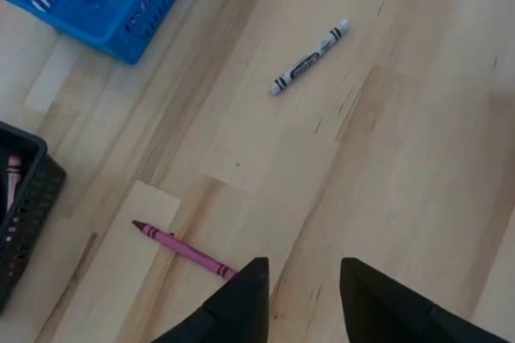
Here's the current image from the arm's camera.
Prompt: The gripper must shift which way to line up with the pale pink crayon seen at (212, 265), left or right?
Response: Hmm, left.

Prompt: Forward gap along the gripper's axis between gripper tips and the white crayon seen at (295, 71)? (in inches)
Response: About 8.7 in along the axis.

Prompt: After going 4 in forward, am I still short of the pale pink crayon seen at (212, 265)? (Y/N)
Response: Y

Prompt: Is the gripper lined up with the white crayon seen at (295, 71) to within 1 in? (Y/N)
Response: N

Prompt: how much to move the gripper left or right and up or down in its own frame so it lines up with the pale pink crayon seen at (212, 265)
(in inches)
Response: It's 2.3 in left and 3.0 in down.

